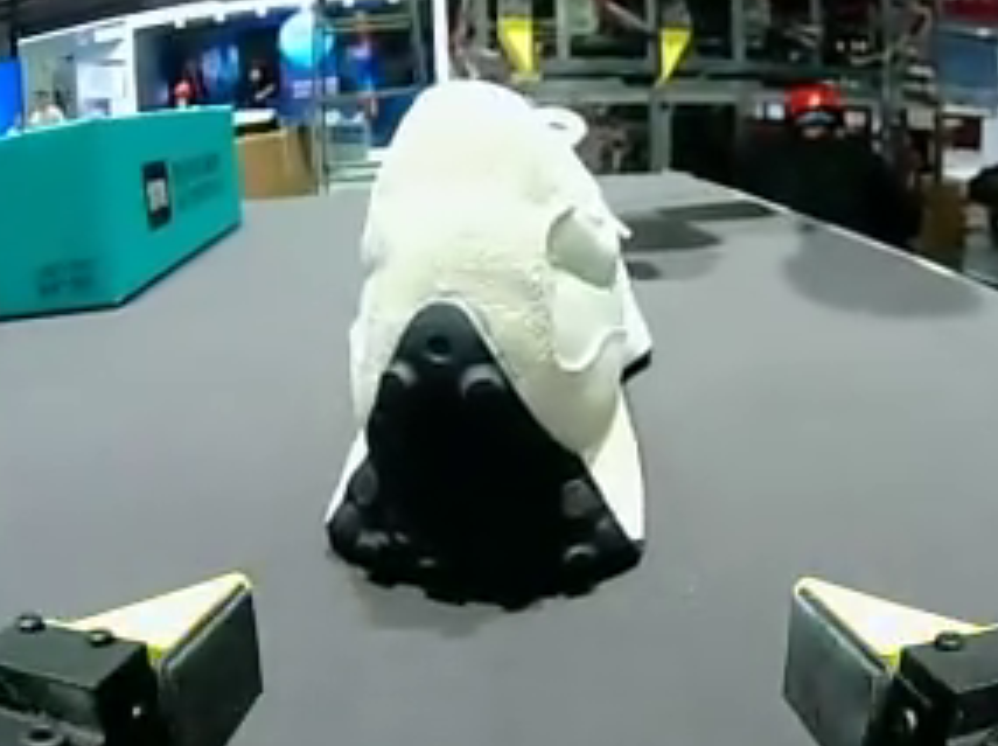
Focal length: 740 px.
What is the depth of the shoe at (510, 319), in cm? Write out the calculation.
Physical span ≈ 12.5 cm
Endpoints: (478, 597), (535, 110)
Span in pixels = √((535 − 478)² + (597 − 110)²) = 490 px
Depth = focal length × physical span ÷ span in pixels = 740 × 12.5 ÷ 490 = 18.9 cm
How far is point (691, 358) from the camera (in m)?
0.35
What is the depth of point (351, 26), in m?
4.95
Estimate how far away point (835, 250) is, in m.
0.58
